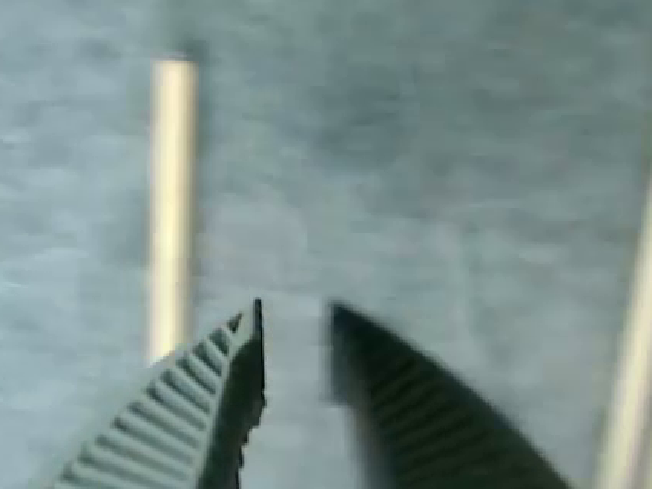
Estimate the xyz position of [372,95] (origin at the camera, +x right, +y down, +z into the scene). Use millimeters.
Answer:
(10, -33, 152)

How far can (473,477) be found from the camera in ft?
0.29

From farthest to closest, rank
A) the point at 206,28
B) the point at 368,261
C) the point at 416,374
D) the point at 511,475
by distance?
the point at 368,261, the point at 206,28, the point at 416,374, the point at 511,475

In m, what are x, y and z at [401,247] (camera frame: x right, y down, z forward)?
(0.018, 0.001, 0.168)

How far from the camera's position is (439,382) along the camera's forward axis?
4.19 inches

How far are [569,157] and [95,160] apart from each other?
0.11 metres

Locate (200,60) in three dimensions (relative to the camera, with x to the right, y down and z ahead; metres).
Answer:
(-0.027, -0.040, 0.148)

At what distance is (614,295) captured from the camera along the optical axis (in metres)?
0.17

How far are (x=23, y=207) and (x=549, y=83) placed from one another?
12.3 cm

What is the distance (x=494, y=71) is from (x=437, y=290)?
0.06 m

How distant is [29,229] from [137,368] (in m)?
0.04

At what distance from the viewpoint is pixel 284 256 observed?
0.554ft

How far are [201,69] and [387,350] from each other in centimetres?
7.5

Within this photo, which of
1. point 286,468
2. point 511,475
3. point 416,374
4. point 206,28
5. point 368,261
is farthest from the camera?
point 286,468

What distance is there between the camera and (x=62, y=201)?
161 millimetres

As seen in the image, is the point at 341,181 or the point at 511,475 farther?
the point at 341,181

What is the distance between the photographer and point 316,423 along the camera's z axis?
7.47 inches

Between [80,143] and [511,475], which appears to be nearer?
[511,475]

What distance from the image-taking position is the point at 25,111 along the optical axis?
0.499 feet

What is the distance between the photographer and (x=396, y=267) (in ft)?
0.56

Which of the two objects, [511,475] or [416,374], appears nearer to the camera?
[511,475]

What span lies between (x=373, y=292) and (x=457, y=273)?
21 mm

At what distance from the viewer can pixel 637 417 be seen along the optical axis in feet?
0.61
